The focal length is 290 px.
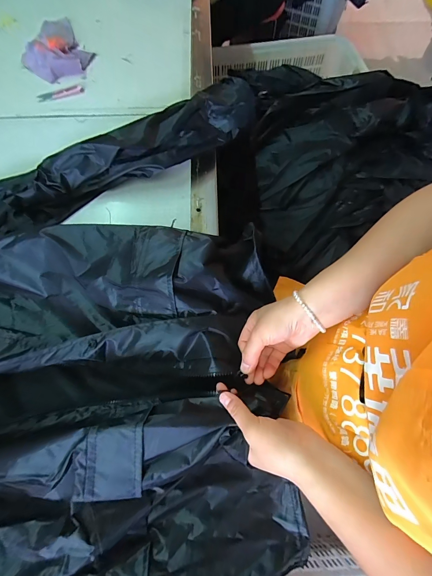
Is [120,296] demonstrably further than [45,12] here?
No

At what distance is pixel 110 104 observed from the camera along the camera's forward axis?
0.637 m

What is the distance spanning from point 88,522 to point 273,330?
0.280 meters

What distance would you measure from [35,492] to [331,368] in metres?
0.356

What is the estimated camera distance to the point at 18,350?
41.3cm

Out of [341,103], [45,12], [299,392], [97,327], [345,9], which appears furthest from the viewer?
[345,9]

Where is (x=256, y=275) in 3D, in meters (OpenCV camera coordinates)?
(0.062, -0.019, 0.442)

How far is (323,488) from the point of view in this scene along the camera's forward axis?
261mm

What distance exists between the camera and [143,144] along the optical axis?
514mm

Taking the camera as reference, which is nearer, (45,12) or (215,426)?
(215,426)

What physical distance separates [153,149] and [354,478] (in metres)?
0.542

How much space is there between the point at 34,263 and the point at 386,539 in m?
0.516

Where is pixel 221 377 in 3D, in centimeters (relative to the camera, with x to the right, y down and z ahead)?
(0.7, 11.0, 35.7)

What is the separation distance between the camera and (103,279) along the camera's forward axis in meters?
0.409

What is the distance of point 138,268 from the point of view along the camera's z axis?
40.6 centimetres

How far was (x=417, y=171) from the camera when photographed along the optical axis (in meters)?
0.767

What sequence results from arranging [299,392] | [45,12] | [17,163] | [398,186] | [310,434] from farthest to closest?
1. [45,12]
2. [398,186]
3. [17,163]
4. [299,392]
5. [310,434]

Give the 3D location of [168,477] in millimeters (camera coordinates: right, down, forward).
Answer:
(-51, 204, 312)

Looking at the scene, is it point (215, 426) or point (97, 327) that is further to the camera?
point (97, 327)

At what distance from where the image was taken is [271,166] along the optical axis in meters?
0.900

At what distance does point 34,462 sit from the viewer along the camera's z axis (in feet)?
1.011

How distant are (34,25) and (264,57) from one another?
100.5 cm

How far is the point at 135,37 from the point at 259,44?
68.2 centimetres
